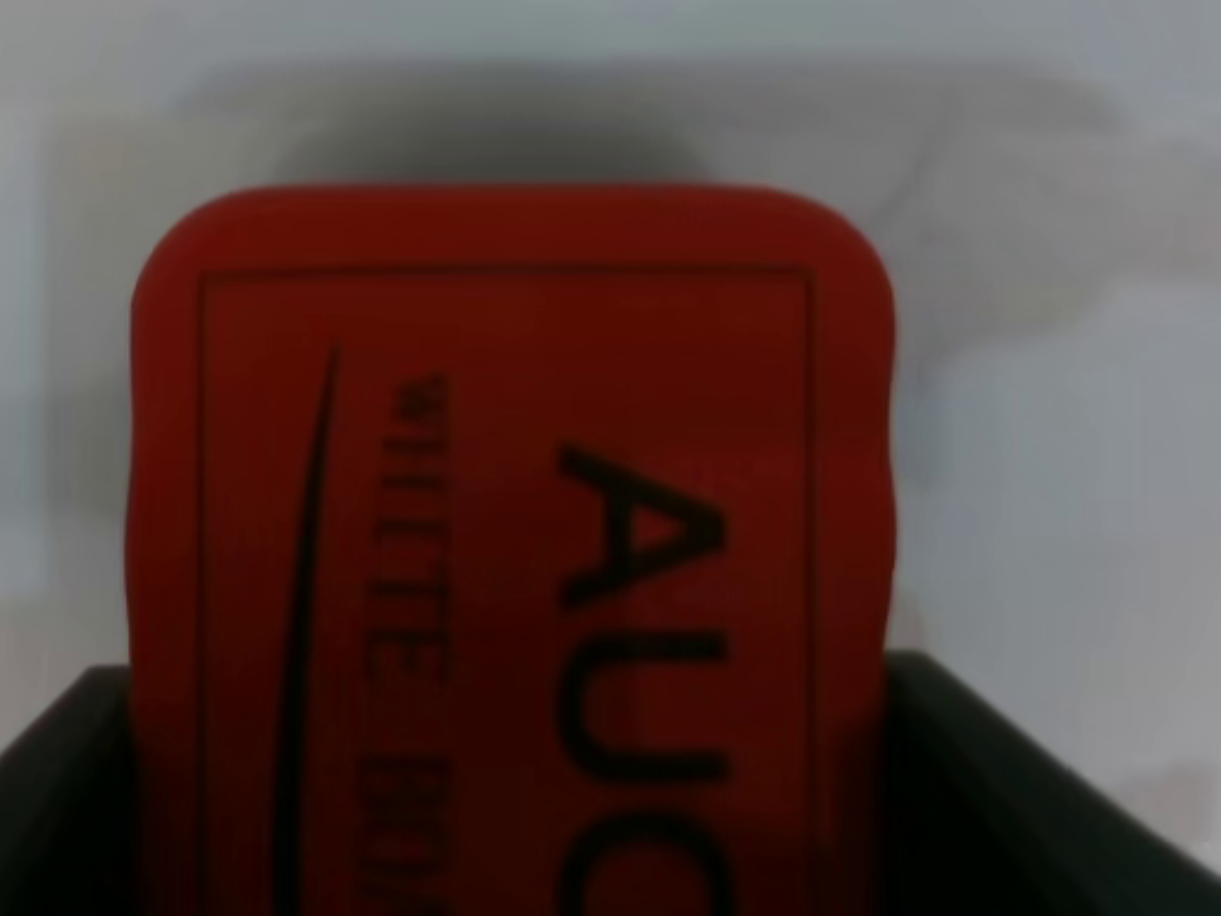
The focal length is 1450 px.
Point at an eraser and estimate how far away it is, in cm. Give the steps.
Position in the image: (506, 540)
Endpoints: (127, 552), (893, 552)
Size in the image = 893 - 127 = 766 px
Actual size ≈ 5.2 cm
Depth = focal length × actual size / size in the image = 1450 × 5.2 / 766 = 9.8 cm
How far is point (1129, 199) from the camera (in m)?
0.135
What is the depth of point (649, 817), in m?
0.098
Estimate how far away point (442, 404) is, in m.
0.099
